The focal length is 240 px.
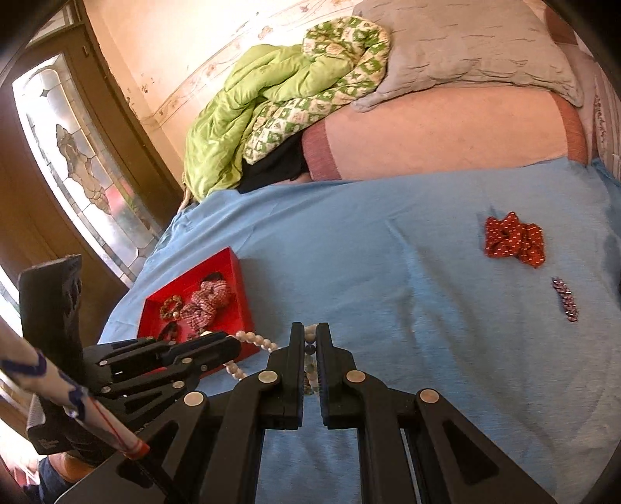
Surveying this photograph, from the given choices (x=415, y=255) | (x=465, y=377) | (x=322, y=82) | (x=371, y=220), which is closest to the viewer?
(x=465, y=377)

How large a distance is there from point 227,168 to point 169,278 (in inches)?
15.89

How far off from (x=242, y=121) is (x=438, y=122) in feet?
1.825

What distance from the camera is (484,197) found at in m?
0.315

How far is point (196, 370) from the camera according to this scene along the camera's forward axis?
0.445ft

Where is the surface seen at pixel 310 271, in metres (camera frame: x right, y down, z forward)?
(0.007, 0.007, 0.362)

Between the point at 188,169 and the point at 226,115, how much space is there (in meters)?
0.276

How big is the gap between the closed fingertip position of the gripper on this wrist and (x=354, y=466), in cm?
14.1

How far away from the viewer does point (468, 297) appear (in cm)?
21.9

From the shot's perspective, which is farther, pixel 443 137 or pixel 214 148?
pixel 214 148

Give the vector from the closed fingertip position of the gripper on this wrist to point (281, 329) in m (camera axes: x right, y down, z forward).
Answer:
(-0.033, 0.044, 0.171)

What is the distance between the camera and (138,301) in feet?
1.656

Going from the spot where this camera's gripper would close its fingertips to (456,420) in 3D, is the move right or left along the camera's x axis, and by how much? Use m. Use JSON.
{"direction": "right", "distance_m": 0.043}

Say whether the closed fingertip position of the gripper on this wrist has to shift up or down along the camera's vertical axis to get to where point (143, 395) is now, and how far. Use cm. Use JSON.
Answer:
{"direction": "down", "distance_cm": 3.6}

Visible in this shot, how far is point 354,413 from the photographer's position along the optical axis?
2.47 inches

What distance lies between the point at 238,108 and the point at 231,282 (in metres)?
0.534

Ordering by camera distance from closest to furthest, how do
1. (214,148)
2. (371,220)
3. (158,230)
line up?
(371,220) < (214,148) < (158,230)

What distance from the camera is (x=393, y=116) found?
1.426ft

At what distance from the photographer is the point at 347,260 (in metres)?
0.346

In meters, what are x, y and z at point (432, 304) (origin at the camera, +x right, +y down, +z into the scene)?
(0.140, 0.042, 0.237)

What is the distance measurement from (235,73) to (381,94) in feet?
1.604

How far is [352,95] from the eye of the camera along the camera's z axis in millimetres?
454

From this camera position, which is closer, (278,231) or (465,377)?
(465,377)

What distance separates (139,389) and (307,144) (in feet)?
2.088

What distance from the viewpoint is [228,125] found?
24.49 inches

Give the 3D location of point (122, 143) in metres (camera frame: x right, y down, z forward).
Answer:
(-0.932, -0.627, 0.810)
